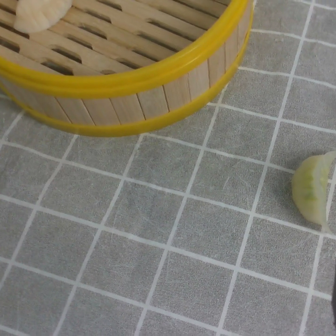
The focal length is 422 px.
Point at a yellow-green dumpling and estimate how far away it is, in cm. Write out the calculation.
Pixel: (312, 188)
Opposite edges: (310, 222), (316, 155)
Size in pixels = √((316 - 310)² + (222 - 155)²) = 67 px
Physical size ≈ 4.6 cm
Depth = focal length · physical size / size in pixels = 422 · 4.6 / 67 = 29.0 cm
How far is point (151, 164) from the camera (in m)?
0.32
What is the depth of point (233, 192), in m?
0.30
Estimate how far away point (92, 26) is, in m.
0.34
